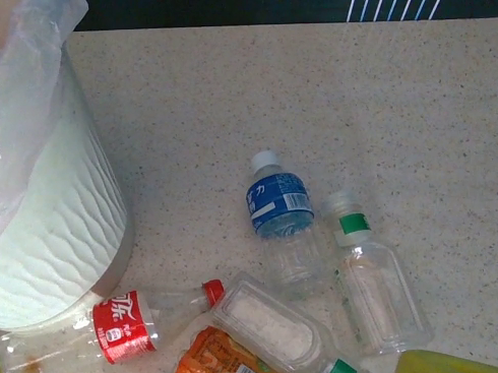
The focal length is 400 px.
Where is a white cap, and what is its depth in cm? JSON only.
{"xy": [266, 158], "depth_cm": 43.4}
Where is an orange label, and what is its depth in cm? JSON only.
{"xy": [216, 372], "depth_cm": 33.9}
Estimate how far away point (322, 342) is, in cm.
34.7
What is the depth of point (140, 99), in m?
0.556
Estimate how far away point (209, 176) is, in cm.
49.2
